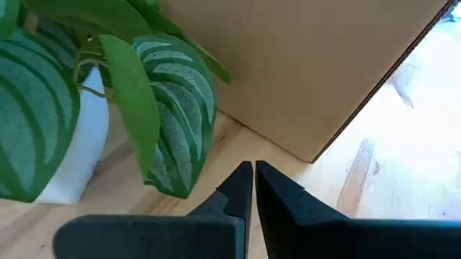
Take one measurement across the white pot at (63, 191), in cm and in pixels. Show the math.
Real span: about 6.7 cm
Edges: (57, 203), (101, 98)
Span in the image = sqrt((101 - 57)^2 + (203 - 98)^2) = 114 px
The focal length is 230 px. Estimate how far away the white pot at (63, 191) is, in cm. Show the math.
Depth = focal length * real span / span in the image = 230 * 6.7 / 114 = 13.5 cm
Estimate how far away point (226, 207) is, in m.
0.06
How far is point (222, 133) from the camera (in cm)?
19.7
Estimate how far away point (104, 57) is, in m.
0.10
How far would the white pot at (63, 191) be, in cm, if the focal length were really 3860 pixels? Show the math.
Depth = focal length * real span / span in the image = 3860 * 6.7 / 114 = 226.9 cm
